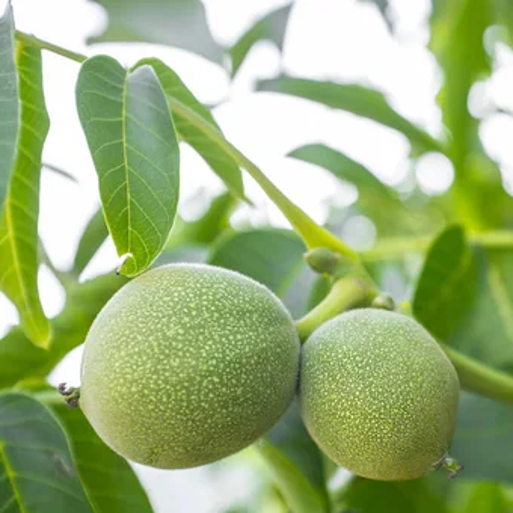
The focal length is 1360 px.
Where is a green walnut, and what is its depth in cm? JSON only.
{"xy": [187, 365], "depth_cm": 28.1}
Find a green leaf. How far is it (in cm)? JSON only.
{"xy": [130, 156], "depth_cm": 28.5}
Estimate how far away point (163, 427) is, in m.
0.28
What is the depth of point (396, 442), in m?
0.29
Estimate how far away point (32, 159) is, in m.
0.30
